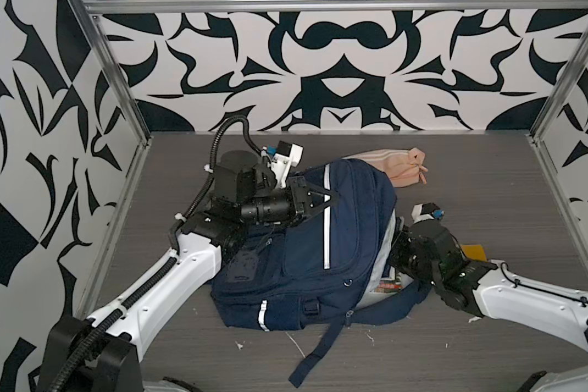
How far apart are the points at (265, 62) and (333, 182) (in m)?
0.482
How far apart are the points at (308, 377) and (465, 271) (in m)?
0.380
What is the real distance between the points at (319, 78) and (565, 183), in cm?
76.1
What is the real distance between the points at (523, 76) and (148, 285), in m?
1.077
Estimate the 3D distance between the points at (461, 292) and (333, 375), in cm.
33.3
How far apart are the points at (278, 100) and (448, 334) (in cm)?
75.4
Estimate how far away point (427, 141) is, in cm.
127.1
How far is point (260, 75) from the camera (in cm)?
113.0
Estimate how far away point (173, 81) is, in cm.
114.5
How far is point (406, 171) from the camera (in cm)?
112.7
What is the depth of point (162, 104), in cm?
120.7
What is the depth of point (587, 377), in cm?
53.8
